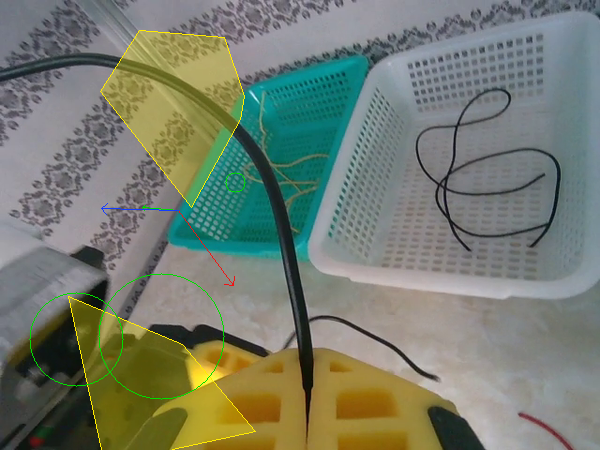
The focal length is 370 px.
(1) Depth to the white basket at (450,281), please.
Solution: Roughly 12.4 inches
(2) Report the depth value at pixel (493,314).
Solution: Roughly 15.1 inches
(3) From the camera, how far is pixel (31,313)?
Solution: Roughly 3.6 inches
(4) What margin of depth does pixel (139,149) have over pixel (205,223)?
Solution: Roughly 6.4 inches
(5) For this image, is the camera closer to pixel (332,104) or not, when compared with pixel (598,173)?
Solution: No
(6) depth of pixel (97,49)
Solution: Roughly 27.1 inches
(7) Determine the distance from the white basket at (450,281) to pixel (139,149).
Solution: Roughly 26.9 inches
